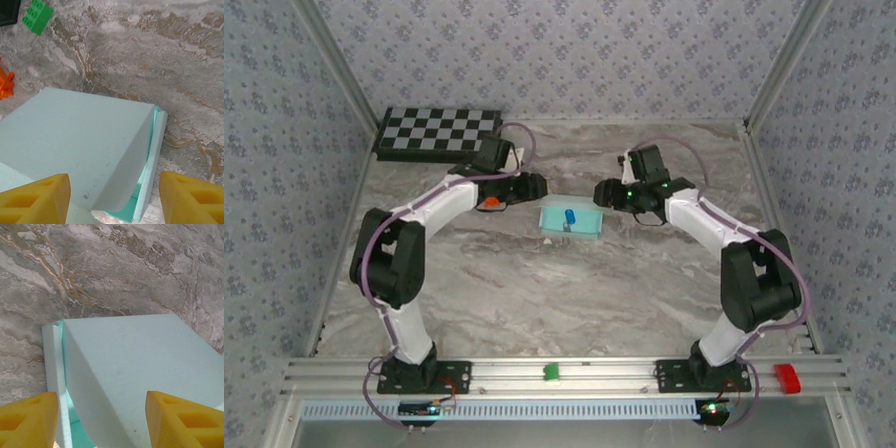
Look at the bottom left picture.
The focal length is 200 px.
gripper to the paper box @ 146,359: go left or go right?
right
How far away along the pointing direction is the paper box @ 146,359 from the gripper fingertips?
5.9 cm
